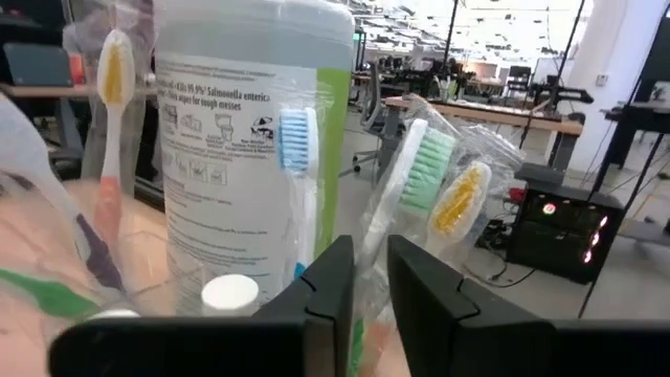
How far away from the viewer does the green-headed brush near [424, 168] sit (cm)? A rough figure will do. Answer in JSON. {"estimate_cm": 11}
Quick one: the point at [25, 41] or the point at [285, 203], which is farther out from the camera? Answer in JSON. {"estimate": "point at [25, 41]"}
What's the depth to the point at [237, 191] (cm)? A rough figure will do. Answer in JSON. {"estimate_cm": 17}
